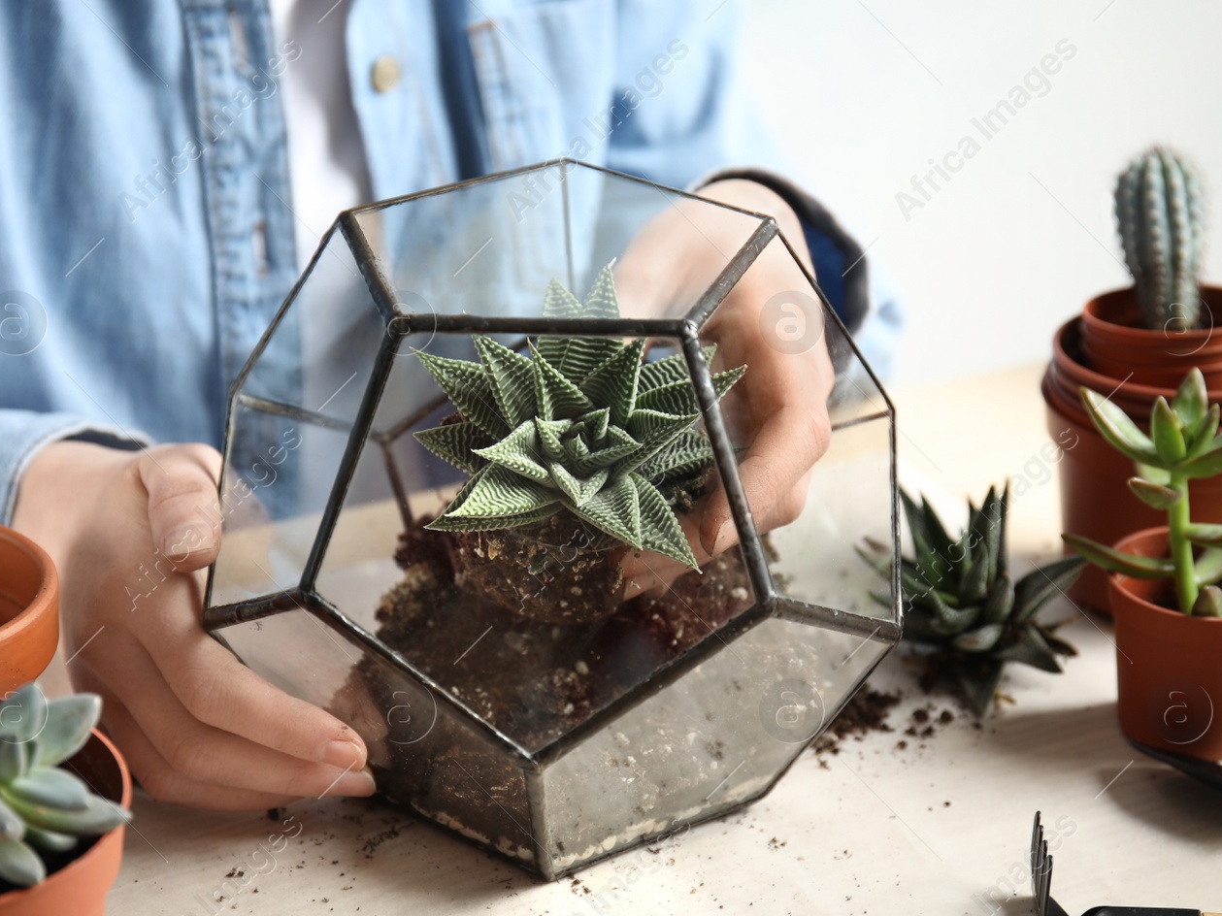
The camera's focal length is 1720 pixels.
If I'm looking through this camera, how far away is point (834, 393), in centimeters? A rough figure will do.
51

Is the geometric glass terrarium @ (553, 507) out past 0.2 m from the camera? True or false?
true

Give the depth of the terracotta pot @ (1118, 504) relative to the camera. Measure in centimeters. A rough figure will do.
63

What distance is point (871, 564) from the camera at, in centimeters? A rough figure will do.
52

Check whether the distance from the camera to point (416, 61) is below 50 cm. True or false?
false

